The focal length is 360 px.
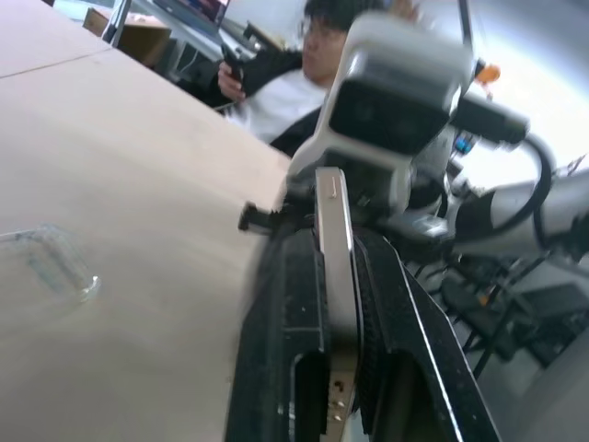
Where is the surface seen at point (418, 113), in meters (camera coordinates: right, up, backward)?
(0.043, 0.038, -0.125)

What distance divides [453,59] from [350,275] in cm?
9.2

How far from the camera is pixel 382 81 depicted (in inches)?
4.61

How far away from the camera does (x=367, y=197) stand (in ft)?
0.548

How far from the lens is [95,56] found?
0.503 metres

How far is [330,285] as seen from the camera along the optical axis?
0.068 meters

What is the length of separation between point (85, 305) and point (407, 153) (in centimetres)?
18.6

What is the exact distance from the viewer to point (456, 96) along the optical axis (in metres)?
0.130

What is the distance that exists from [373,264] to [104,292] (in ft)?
0.638

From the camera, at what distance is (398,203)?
16.9 cm

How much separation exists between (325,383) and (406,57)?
4.09 inches

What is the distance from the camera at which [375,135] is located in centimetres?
14.0

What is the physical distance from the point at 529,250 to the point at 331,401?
288 millimetres

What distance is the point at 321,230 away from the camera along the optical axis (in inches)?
3.13

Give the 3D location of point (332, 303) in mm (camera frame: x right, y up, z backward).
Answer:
(7, -15, -66)

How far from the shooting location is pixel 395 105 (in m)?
0.123

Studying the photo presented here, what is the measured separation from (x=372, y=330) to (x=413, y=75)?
9.1cm

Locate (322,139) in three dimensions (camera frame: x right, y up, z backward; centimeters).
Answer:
(1.2, 3.5, -15.5)
